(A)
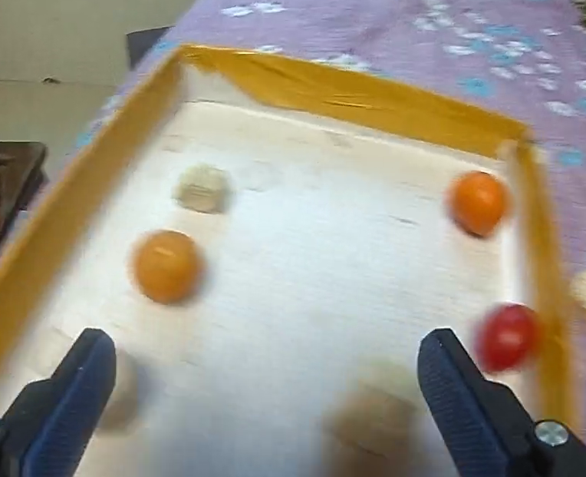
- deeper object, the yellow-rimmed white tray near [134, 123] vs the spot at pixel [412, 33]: spot at pixel [412, 33]
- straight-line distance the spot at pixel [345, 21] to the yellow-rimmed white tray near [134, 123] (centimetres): 25.2
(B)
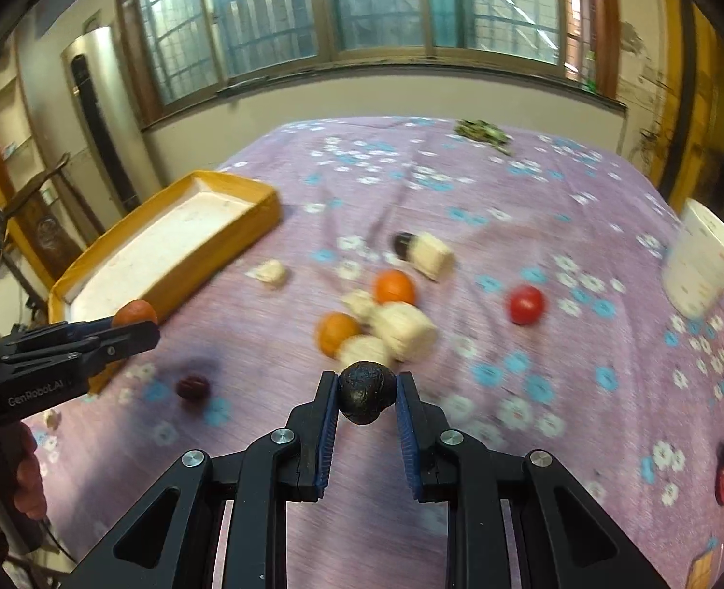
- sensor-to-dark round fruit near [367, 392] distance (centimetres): 10.4
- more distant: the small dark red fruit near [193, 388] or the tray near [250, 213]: tray
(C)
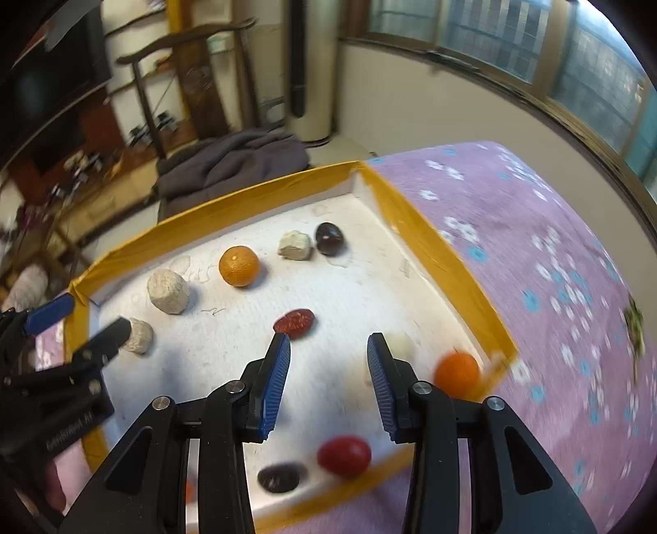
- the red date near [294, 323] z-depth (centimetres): 17.1
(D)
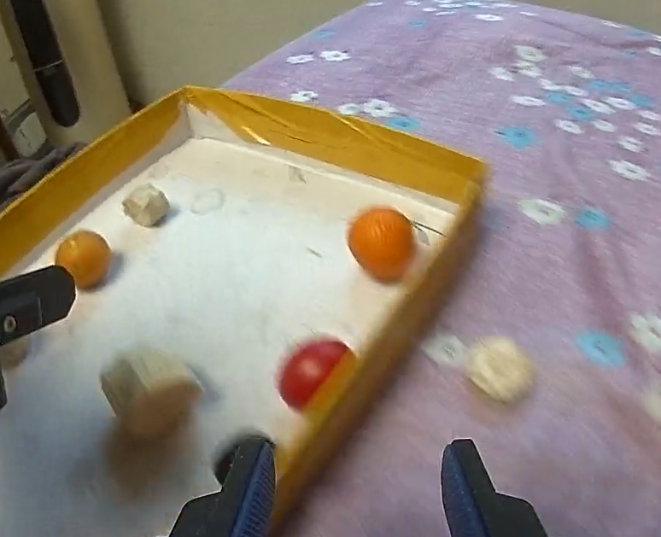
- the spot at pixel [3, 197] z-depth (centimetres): 76.0
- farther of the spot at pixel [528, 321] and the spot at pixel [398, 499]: spot at pixel [528, 321]
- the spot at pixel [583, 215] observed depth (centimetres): 27.6
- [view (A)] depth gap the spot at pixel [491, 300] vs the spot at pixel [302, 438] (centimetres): 5.0
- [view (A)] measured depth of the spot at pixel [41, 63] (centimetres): 152.1
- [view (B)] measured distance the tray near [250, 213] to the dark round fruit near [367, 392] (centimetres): 25.7
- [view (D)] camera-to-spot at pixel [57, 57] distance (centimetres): 151.9
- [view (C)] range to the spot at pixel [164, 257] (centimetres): 19.9
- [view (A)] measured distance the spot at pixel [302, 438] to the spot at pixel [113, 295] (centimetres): 10.5
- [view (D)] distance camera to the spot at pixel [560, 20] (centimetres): 52.1
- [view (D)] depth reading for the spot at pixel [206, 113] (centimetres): 35.5
